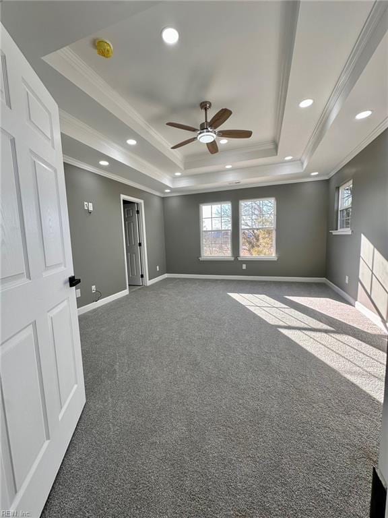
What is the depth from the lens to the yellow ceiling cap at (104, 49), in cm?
176.1
